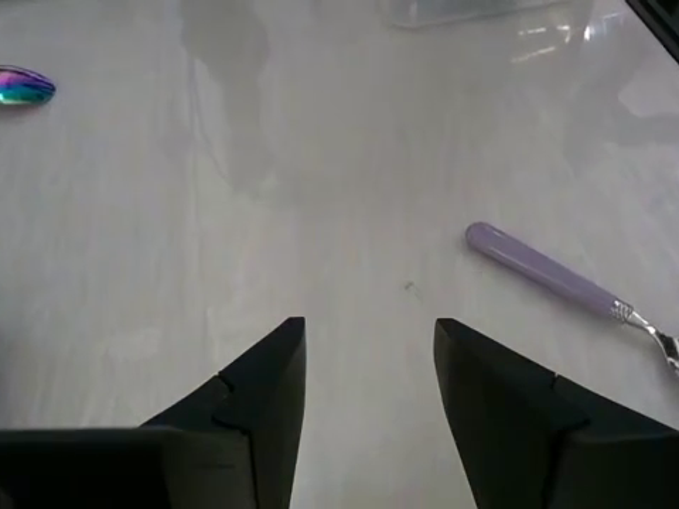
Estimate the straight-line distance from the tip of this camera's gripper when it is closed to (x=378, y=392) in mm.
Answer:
137

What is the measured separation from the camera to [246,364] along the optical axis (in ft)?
0.260

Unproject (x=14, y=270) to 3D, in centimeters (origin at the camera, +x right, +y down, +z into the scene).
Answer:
(-20.8, 1.0, 28.6)

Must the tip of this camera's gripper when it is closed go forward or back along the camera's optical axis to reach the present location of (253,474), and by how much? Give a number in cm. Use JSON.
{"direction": "back", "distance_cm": 4.9}

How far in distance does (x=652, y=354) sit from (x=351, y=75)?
273mm

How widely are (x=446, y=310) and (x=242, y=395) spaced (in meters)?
0.203

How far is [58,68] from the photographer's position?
0.388m

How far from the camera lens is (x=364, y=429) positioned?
22.7cm

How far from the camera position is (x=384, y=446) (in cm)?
22.2

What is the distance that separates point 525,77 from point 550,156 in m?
0.079

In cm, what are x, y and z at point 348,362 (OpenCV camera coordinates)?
(0.5, 5.8, 24.5)

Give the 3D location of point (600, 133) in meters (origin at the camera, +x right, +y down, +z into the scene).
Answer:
(0.178, -0.083, 0.316)

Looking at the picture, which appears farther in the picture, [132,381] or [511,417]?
[132,381]

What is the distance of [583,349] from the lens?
241 millimetres

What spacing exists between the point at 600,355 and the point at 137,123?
13.59 inches

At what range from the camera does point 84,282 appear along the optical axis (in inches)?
11.00

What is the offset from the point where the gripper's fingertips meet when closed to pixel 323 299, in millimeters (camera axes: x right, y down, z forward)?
(-17, 5, 155)

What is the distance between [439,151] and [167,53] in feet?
0.820

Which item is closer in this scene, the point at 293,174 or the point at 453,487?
the point at 453,487

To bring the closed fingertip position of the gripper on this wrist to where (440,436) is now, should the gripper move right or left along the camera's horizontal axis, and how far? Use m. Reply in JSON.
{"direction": "right", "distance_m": 0.042}

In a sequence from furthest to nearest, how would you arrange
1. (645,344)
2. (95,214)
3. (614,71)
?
(614,71) > (95,214) > (645,344)

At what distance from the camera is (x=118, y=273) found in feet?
0.922

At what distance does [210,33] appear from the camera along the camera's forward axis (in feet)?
1.310

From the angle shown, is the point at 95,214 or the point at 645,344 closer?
the point at 645,344

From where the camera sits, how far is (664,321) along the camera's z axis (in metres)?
0.246

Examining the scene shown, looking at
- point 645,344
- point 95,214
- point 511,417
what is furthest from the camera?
point 95,214

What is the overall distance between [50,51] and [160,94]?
13.1 centimetres
